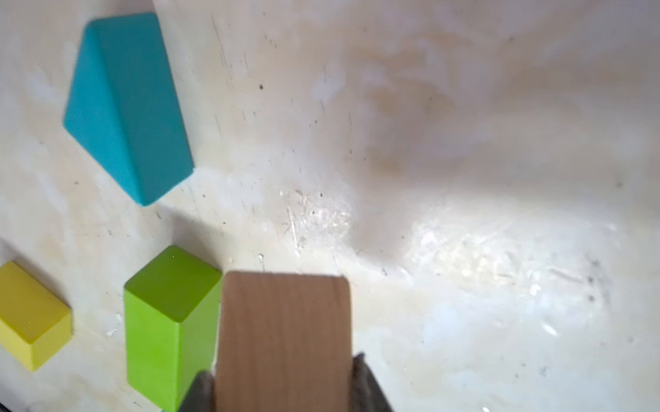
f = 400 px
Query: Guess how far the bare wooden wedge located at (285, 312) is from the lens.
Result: Approx. 4 in.
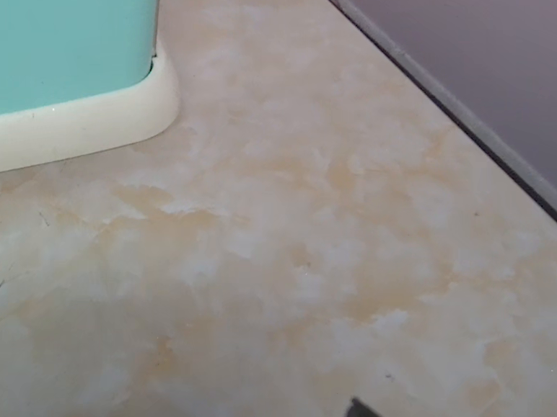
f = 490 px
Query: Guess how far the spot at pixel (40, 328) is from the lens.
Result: Approx. 7 in.
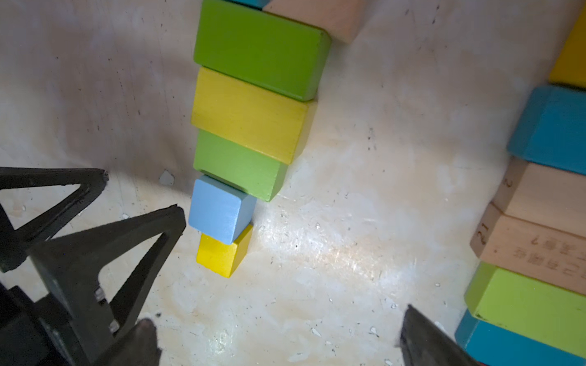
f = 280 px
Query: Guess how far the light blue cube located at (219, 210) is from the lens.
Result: Approx. 6 in.
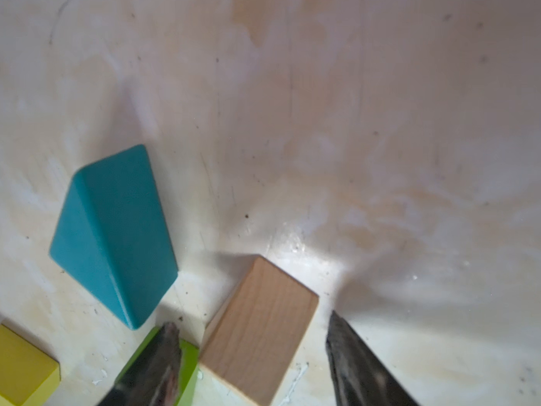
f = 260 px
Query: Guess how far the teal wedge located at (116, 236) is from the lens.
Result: Approx. 3 in.
